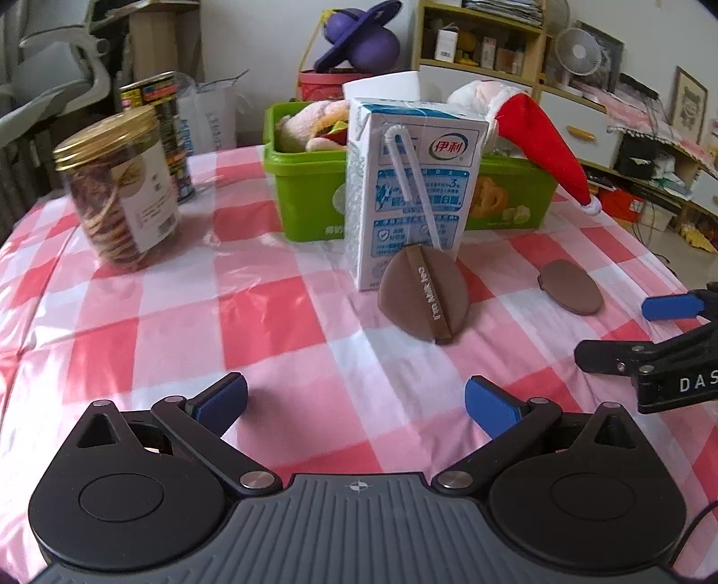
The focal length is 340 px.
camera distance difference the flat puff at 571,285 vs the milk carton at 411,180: 4.8 cm
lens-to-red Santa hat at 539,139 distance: 20.4 cm
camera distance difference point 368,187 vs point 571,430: 7.7 cm
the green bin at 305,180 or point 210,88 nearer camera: the green bin at 305,180
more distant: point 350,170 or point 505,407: point 350,170
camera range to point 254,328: 17.5 cm
